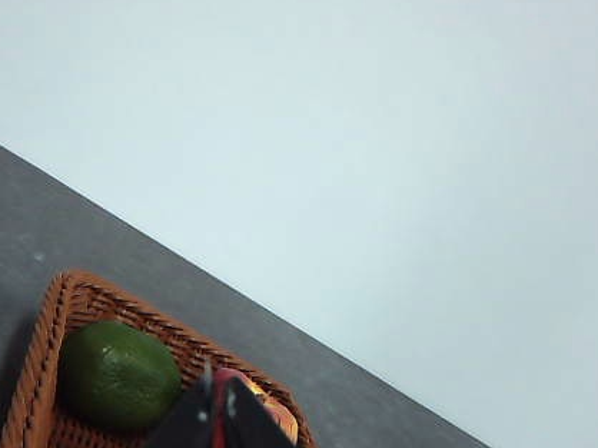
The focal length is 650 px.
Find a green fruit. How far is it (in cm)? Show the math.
Position in the image: (118, 377)
Edges: (98, 428), (137, 329)
Span in the image = sqrt((137 - 98)**2 + (428 - 329)**2) = 106 px
Real span ~ 6.0 cm
Distance from the camera = focal length * real span / span in the image = 650 * 6.0 / 106 = 36.8 cm
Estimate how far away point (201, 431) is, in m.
0.103
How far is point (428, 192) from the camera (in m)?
0.794
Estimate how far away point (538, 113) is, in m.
0.772
